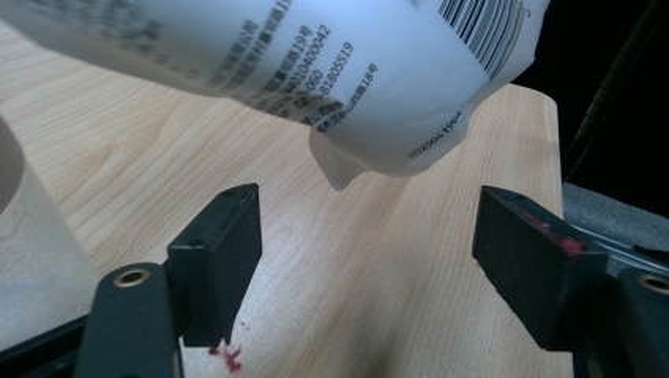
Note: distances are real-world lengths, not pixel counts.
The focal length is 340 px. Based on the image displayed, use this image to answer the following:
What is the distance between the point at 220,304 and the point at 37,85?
31.5 centimetres

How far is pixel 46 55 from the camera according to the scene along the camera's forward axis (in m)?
0.327

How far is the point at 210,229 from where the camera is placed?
75 millimetres

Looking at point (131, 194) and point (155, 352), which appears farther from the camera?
point (131, 194)

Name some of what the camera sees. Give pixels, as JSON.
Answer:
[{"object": "small red stain", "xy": [234, 366]}]

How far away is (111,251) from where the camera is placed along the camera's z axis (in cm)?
18.1

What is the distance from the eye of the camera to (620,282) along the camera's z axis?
0.062 meters

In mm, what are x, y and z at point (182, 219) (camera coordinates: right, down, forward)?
(-104, 21, 232)

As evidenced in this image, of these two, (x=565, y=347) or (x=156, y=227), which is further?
(x=156, y=227)

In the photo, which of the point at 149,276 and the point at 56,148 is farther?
the point at 56,148

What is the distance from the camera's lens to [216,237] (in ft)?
0.237

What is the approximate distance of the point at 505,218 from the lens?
0.088 metres

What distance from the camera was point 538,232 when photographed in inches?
2.99

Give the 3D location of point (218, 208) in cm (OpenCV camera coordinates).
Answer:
(-2.9, 0.5, 8.5)

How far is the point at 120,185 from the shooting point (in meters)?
0.229

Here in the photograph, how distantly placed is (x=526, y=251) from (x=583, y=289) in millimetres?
14

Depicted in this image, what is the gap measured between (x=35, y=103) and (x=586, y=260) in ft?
1.115

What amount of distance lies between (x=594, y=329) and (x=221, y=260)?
78mm
